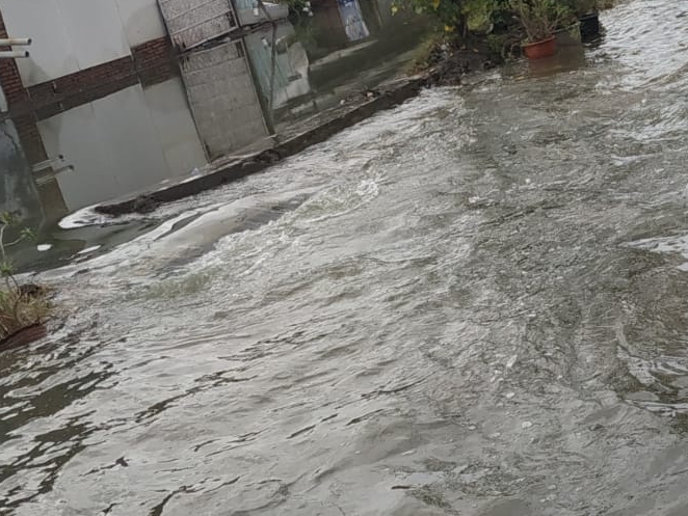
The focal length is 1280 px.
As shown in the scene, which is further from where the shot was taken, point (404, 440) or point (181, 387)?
point (181, 387)

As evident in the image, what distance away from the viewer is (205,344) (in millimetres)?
7977

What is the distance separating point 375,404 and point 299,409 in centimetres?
45

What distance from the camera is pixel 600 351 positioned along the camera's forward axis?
5.88 meters

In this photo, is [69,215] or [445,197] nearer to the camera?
[445,197]

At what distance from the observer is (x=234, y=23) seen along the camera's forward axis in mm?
32296

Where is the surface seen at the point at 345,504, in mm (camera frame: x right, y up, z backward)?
(8, -978, -5087)

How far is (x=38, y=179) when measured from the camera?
1739cm

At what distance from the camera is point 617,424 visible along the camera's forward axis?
501 centimetres

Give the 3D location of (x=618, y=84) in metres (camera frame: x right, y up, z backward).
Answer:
(2.80, 1.77, -12.86)

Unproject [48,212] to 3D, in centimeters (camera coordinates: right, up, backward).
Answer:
(-323, 50, -1473)

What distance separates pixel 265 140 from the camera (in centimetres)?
1497

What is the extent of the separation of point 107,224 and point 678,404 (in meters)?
8.53

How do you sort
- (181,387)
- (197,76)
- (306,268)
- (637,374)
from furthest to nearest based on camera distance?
(197,76), (306,268), (181,387), (637,374)

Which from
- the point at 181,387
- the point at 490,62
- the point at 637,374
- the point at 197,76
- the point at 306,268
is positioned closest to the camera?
the point at 637,374

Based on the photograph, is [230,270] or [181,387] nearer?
[181,387]

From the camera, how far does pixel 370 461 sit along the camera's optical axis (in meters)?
5.42

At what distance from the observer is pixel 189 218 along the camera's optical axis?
38.7 ft

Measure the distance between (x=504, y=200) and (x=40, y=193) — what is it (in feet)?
27.3

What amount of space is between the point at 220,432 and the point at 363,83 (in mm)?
12473

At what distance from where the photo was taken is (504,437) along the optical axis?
5241mm

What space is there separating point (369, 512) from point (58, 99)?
23289mm

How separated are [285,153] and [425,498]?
940cm
